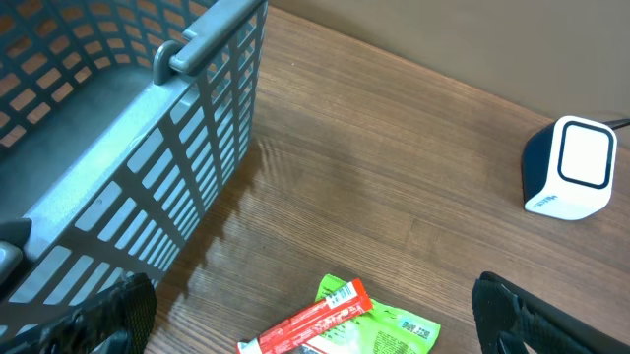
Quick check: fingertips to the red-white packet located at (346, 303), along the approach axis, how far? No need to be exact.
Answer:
About 0.17 meters.
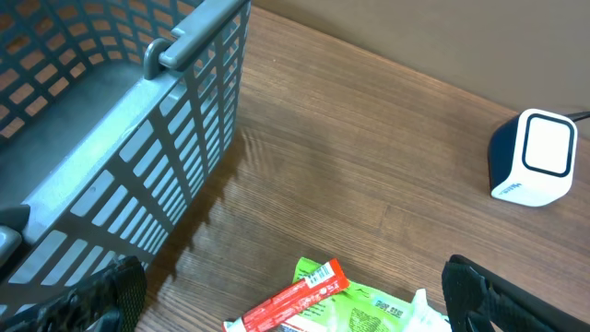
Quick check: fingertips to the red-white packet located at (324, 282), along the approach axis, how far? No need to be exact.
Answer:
About 0.17 meters.
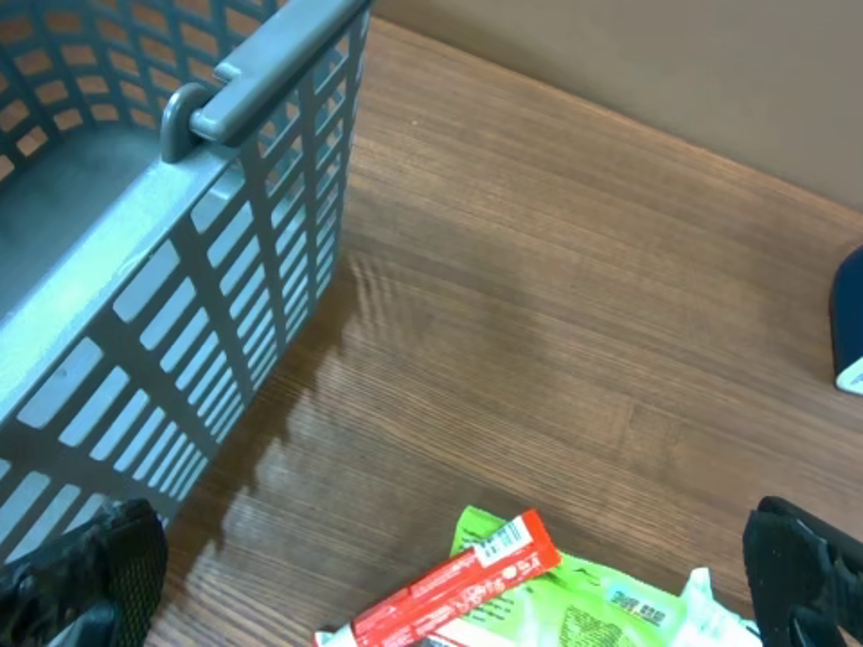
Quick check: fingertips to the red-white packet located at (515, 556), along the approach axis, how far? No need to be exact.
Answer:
About 0.17 meters.
